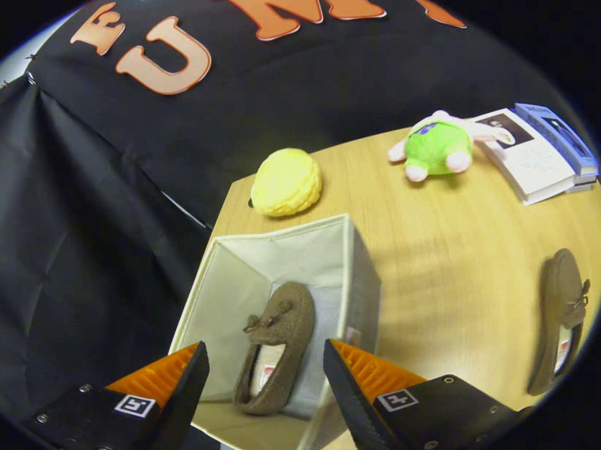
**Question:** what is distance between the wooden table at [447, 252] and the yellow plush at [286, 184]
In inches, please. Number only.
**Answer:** 12.5

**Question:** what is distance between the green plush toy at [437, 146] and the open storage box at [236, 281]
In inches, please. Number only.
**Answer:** 15.1

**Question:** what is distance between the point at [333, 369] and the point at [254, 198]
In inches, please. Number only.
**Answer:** 16.9

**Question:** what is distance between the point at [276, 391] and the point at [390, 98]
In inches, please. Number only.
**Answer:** 28.4

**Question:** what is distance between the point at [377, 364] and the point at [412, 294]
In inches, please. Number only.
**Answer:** 9.1

